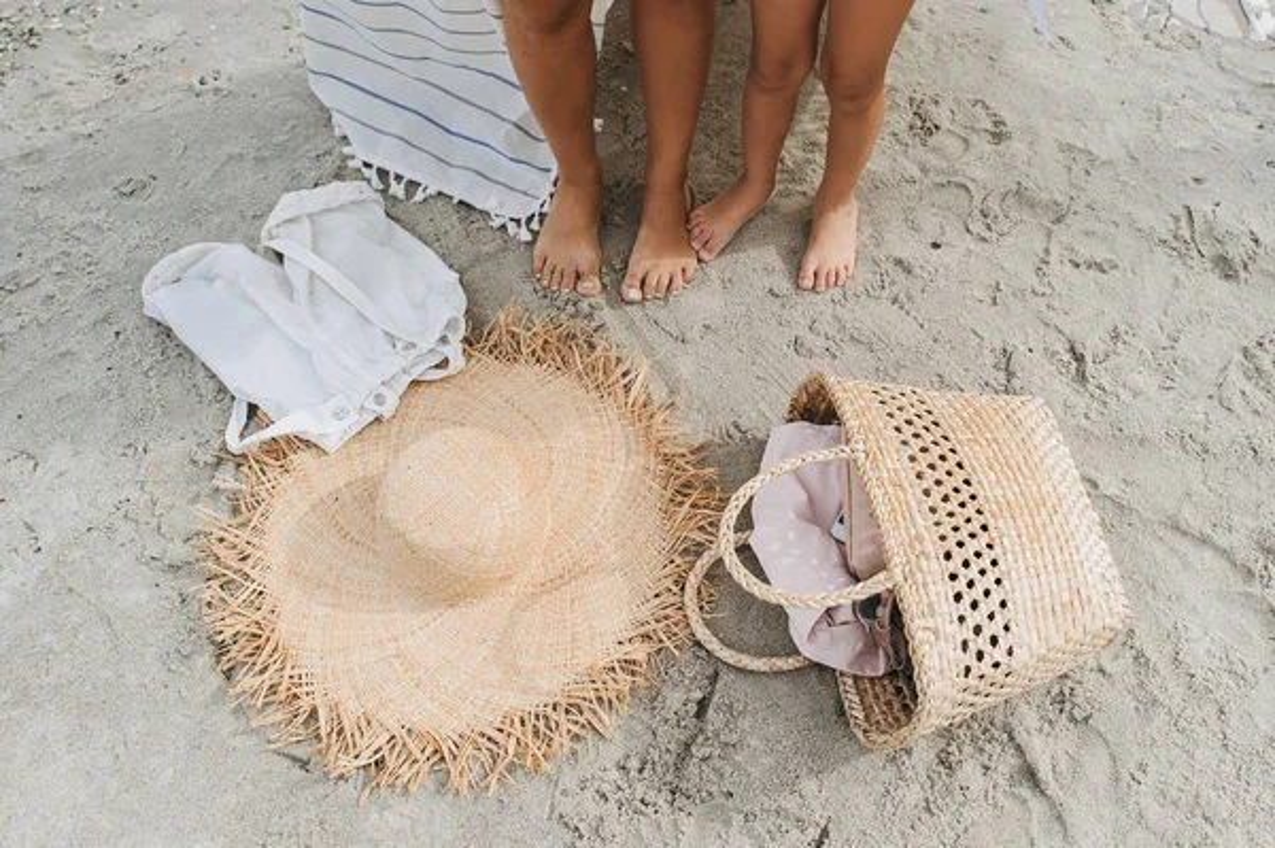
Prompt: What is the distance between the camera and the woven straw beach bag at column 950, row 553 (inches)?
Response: roughly 59.1in

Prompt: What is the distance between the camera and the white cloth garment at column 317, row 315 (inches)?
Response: roughly 73.8in

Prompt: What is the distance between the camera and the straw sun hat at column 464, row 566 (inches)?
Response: roughly 61.4in

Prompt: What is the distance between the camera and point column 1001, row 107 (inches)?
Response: roughly 84.5in

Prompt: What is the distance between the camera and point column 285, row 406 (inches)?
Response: roughly 70.8in

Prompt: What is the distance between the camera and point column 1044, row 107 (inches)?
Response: roughly 84.4in

